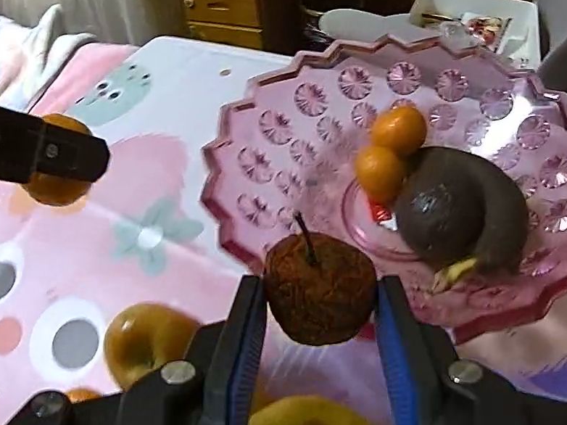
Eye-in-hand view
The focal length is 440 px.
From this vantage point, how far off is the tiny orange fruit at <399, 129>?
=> It's about 12.8 inches away.
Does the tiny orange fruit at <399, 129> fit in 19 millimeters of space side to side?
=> no
